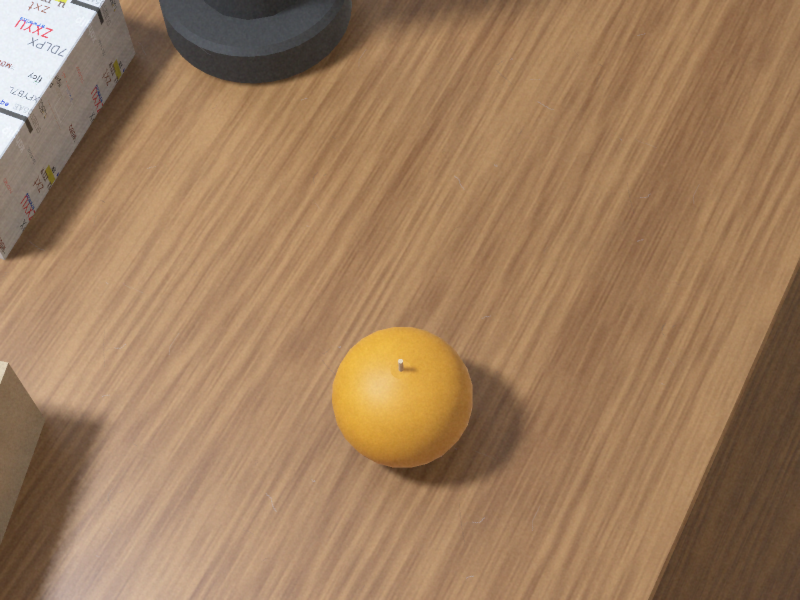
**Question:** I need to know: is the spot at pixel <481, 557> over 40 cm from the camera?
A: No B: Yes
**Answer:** B

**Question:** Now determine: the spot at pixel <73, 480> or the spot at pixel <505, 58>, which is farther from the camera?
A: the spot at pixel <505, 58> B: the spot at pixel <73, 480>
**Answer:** A

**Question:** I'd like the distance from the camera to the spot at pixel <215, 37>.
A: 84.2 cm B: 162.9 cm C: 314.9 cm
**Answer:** A

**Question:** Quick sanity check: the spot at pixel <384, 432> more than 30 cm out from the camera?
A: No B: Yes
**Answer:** B

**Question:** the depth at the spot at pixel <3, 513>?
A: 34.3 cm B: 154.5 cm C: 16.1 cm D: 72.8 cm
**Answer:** D

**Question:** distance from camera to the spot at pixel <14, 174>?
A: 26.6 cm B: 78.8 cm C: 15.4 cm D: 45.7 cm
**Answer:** B

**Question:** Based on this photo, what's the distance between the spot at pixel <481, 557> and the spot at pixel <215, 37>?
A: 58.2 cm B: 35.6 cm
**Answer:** B

